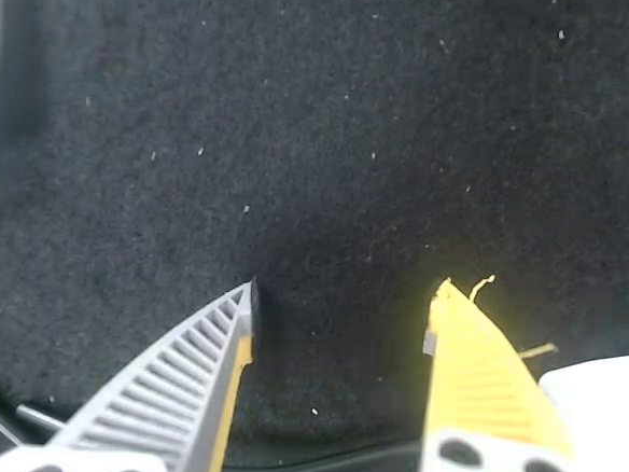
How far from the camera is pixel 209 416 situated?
0.09 meters

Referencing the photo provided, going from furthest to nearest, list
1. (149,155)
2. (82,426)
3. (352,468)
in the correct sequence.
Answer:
(352,468) > (149,155) > (82,426)

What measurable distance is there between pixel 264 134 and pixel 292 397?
0.07 m

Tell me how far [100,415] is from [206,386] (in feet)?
0.06

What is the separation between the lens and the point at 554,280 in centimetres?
13.4

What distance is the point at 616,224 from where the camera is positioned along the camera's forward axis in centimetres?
13.4

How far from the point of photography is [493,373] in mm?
94

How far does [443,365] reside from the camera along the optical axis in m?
0.10

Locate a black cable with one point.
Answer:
(299, 468)

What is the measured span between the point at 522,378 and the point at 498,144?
6.0 cm

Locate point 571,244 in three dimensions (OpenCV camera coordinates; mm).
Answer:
(69, 2, 133)

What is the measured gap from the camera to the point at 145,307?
120 millimetres

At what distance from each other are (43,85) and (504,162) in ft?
0.37

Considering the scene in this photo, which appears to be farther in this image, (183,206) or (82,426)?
(183,206)

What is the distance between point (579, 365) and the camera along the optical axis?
0.14 m

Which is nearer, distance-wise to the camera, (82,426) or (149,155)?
(82,426)

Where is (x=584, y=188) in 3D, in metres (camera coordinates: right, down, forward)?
(0.071, -0.013, 0.131)

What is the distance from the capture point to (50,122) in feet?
0.36
